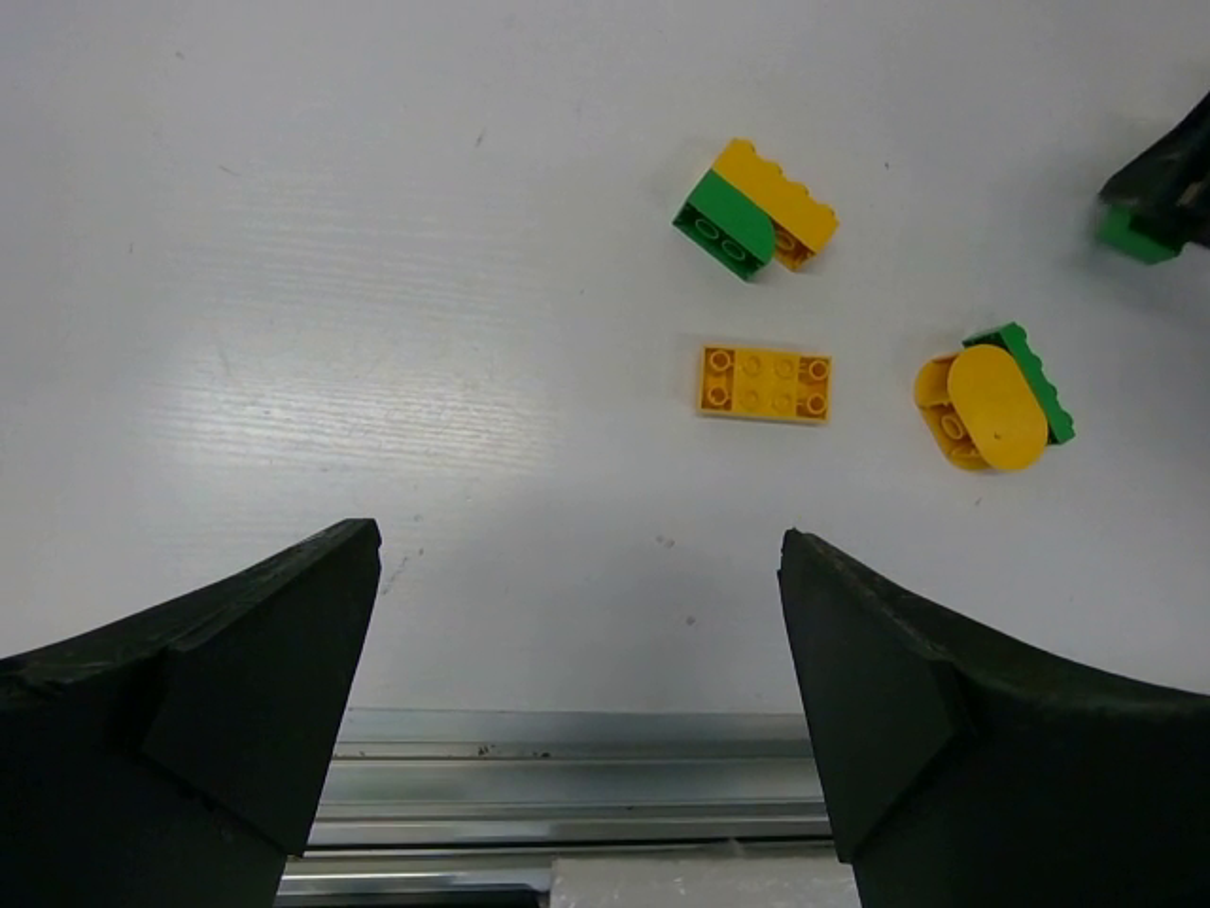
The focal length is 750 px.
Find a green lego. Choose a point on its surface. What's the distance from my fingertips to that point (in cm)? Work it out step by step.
Where the fingertips would meet: at (574, 544), depth ≈ 14.9 cm
Green lego: at (1010, 339), depth ≈ 35.1 cm
Forward = object depth − fingertip depth = 35.1 − 14.9 = 20.2 cm
Right of the fingertips ≈ 19.9 cm
Down from the fingertips ≈ -7.4 cm
Total distance = √(forward² + right² + down²) = √(20.2² + 19.9² + (-7.4)²) = 29.3 cm
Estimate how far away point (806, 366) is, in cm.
35.1
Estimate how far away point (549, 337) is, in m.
0.354
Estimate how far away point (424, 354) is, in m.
0.347
